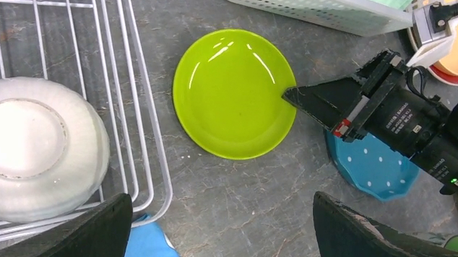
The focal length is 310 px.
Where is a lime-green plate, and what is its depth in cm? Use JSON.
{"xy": [234, 77], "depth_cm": 38.0}
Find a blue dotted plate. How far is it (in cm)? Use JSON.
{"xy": [374, 167], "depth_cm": 46.9}
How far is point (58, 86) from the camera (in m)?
0.243
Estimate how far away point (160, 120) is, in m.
0.343
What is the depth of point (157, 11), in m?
0.360
